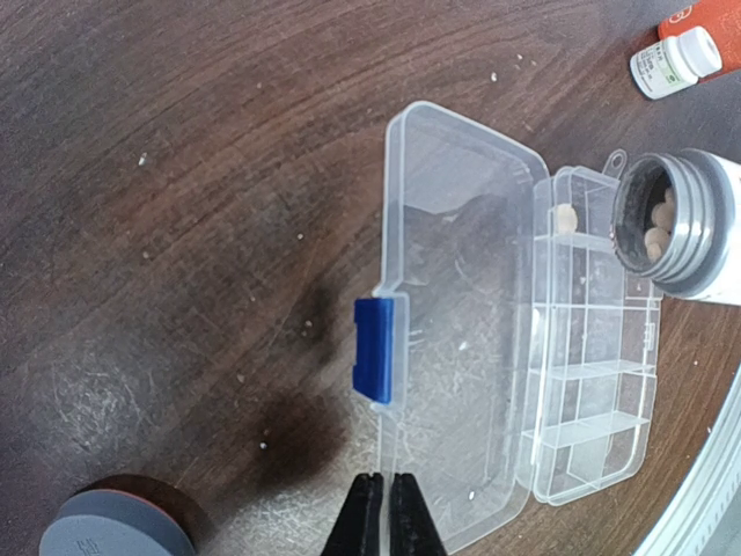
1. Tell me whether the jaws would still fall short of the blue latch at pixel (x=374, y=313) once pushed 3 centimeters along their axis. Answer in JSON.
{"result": false}
